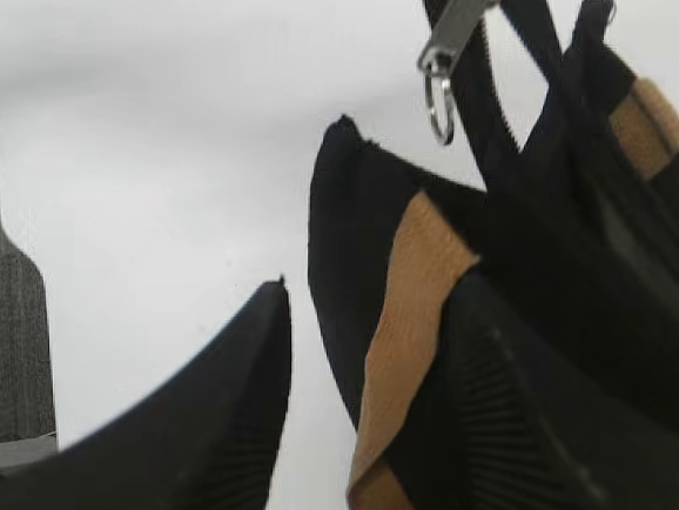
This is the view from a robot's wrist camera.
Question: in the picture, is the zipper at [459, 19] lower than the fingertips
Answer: No.

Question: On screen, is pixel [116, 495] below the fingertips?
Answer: Yes.

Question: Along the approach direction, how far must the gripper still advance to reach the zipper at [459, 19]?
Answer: 5.1 cm.

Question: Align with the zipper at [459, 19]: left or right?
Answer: Right.

